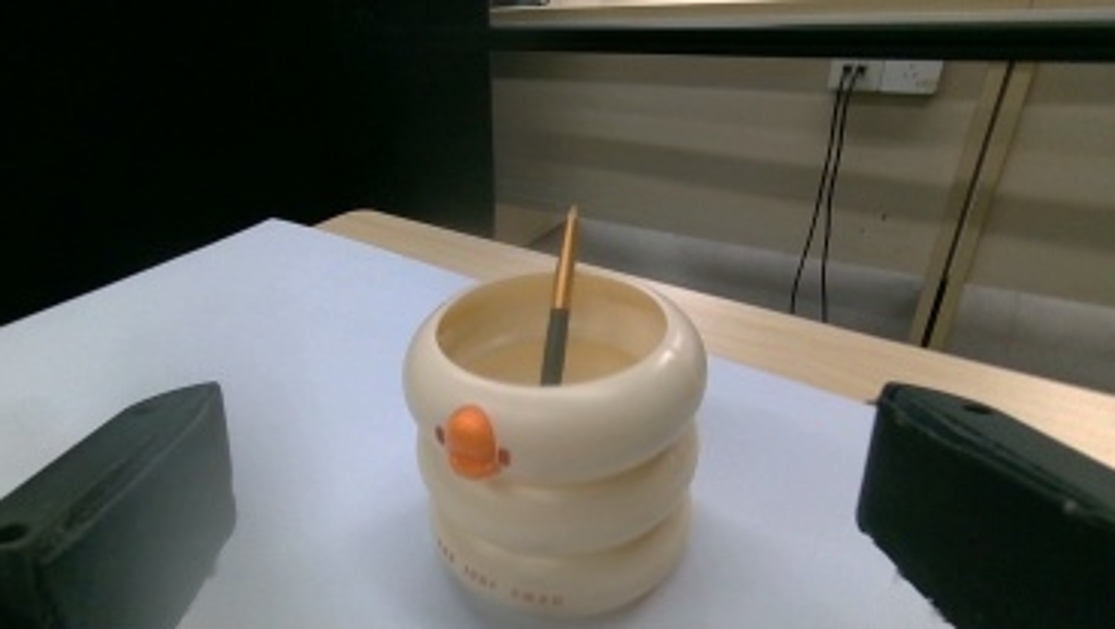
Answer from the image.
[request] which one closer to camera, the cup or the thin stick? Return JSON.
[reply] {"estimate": "cup"}
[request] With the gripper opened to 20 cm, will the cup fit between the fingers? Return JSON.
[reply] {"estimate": true}
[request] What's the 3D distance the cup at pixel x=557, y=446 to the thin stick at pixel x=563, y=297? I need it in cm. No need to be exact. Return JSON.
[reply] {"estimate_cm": 7}
